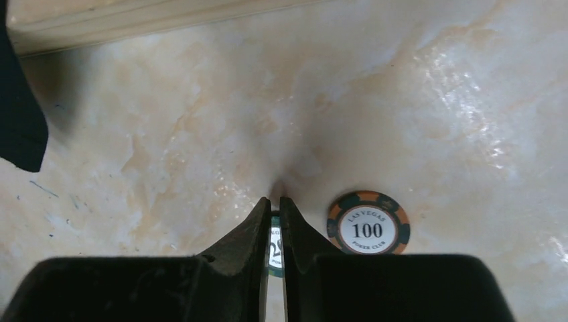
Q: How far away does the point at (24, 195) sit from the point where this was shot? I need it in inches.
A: 8.1 inches
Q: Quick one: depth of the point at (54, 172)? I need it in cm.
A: 19.0 centimetres
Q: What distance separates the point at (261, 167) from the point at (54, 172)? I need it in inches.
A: 5.8 inches
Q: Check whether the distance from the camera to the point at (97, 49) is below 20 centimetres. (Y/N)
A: Y
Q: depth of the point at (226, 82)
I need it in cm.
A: 14.0 centimetres
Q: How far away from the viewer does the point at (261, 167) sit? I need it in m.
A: 0.149 metres
